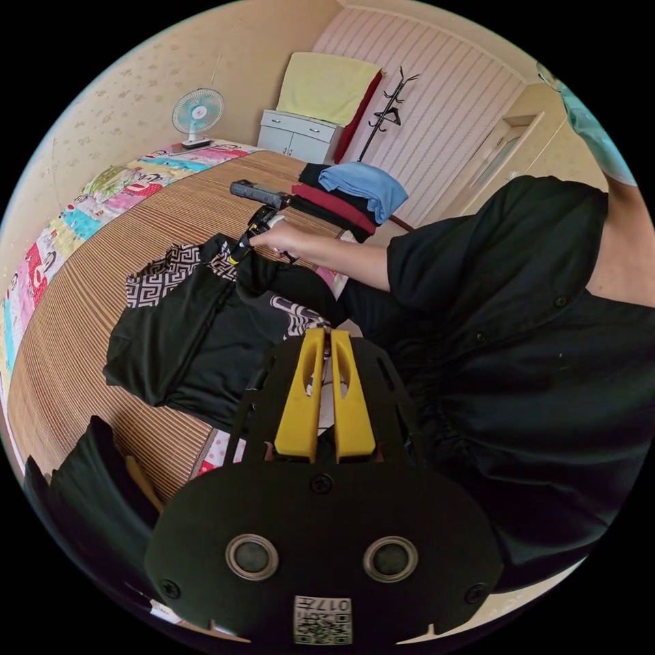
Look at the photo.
Taking depth into account, the surface at (302,207) and the surface at (459,379) are 86.6 centimeters apart.
Comparing how far the surface at (302,207) and the surface at (454,357) are from the camera, the nearer is the surface at (454,357).
The camera sees the surface at (459,379) at a depth of 22.4 centimeters.
